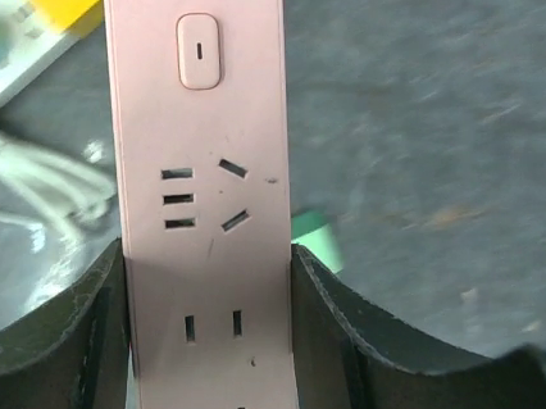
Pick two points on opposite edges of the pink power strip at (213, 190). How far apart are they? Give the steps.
Real size ≈ 4.3 cm
Opposite edges: (119, 196), (289, 186)
Size in the image = √((289 - 119)² + (196 - 186)²) = 170 px
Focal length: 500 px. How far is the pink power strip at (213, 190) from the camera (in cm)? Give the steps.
Distance = focal length · real size / size in the image = 500 · 4.3 / 170 = 12.6 cm
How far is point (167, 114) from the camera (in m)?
0.123
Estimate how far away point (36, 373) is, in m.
0.063
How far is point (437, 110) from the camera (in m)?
0.346
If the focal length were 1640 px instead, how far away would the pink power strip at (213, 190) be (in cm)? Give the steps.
Distance = focal length · real size / size in the image = 1640 · 4.3 / 170 = 41.5 cm
